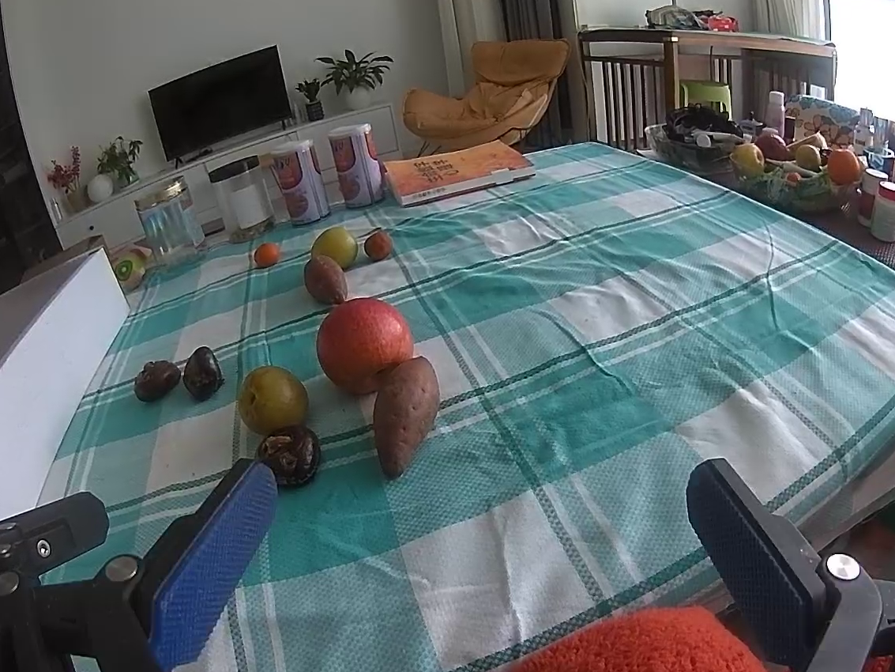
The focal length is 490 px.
(1) Reading the photo left to right like a line of English text, do you come to the yellow-green round fruit at [272, 397] before or after the photo's centre? Answer in JSON.
Solution: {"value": "before"}
(2) Splitting the image down the middle, would the right piece hold more or less of the yellow-green round fruit at [272, 397] than the left piece? Answer in JSON.
Solution: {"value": "less"}
(3) If a robot cleared objects in order of distance from the camera, nearest first, would the orange book be cleared before the apple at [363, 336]? Answer in JSON.
Solution: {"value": "no"}
(4) If the sweet potato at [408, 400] were moved to exactly where the orange book is, would it look smaller in the photo? Answer in JSON.
Solution: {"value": "yes"}
